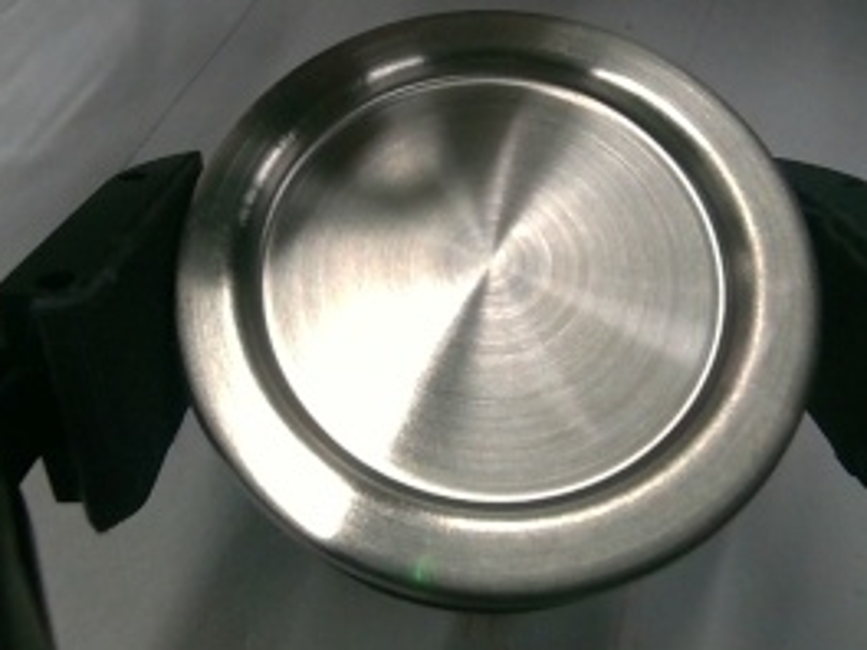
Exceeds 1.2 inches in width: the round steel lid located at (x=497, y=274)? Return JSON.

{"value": true}

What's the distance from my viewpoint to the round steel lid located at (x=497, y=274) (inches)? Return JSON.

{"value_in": 3.1}

